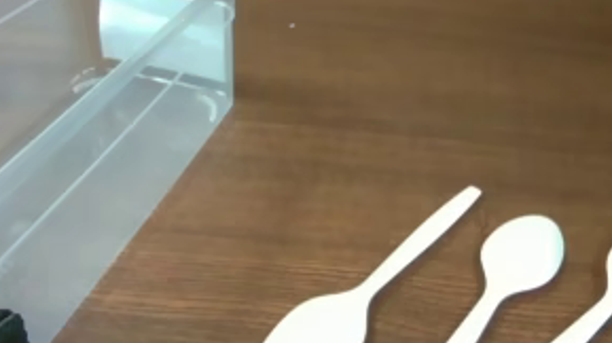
What's the depth to pixel (352, 81)?
a: 19 inches
b: 34 inches
c: 60 inches
d: 109 inches
-> a
How far back from the lens is pixel (85, 111)?
a: 19 inches
b: 11 inches
-> b
Please tell me the depth of pixel (168, 227) as seen from the camera.
a: 8 inches
b: 25 inches
c: 42 inches
d: 14 inches
-> d
Could you estimate how far pixel (460, 272) is from the camera?
a: 9 inches
b: 13 inches
-> b
distance from camera to pixel (566, 83)?
a: 8 inches
b: 19 inches
c: 12 inches
d: 29 inches
-> b
What's the spatial distance between pixel (168, 227) and pixel (85, 111)?
a: 4 inches
b: 3 inches
c: 9 inches
d: 6 inches
-> a
What is the Euclidean distance between pixel (352, 81) and pixel (399, 187)?
a: 4 inches
b: 2 inches
-> a
How much distance separates the camera from pixel (356, 43)?
a: 7 inches
b: 34 inches
c: 20 inches
d: 12 inches
-> c
